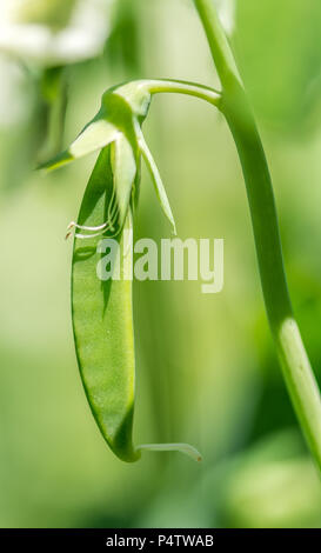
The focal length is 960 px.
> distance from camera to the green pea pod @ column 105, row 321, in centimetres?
15.4 cm
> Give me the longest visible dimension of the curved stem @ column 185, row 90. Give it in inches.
0.5 in
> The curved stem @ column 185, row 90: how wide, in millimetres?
2 mm
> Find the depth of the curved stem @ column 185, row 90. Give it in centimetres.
15.9 cm
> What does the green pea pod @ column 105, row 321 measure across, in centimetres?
0.9 cm
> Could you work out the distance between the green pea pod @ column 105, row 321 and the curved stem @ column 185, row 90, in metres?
0.040 m
